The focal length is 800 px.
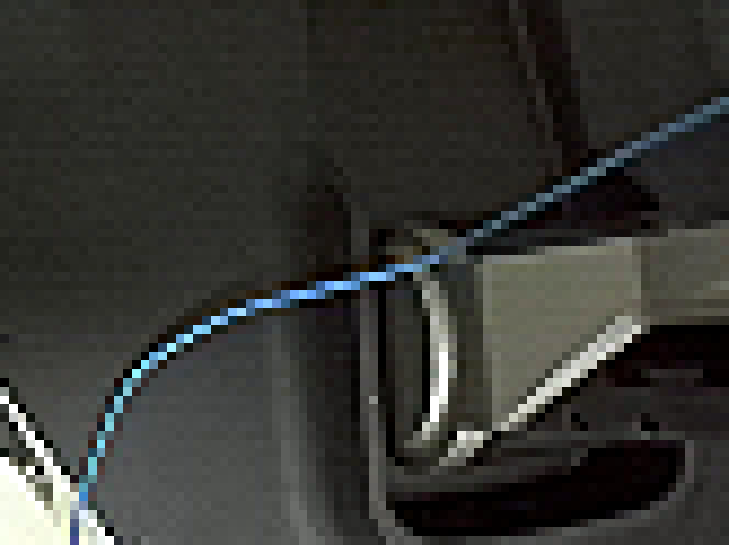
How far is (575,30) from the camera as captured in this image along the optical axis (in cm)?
55.0

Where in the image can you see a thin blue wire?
(399, 268)

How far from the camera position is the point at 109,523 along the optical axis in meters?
0.37

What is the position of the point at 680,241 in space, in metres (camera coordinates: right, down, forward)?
(0.105, -0.011, 0.285)

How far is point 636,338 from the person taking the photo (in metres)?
0.34

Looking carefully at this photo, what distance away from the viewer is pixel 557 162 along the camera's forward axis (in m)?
0.55

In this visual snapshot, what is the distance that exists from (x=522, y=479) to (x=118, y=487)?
9.54 inches

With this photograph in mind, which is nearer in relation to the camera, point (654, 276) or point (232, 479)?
point (654, 276)

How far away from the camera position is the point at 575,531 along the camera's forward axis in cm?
44.7

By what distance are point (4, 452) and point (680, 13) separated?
0.54 meters

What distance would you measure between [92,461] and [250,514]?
3.25 inches

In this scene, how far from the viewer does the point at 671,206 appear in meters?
0.56

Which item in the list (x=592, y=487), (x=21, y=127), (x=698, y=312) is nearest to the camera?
(x=698, y=312)

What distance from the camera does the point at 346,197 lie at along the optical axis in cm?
40.2

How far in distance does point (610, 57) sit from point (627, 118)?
4.4cm

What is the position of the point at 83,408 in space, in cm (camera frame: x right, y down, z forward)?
(-13.6, 6.6, 37.3)

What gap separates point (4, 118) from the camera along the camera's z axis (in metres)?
0.38

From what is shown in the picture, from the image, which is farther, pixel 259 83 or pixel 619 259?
pixel 259 83
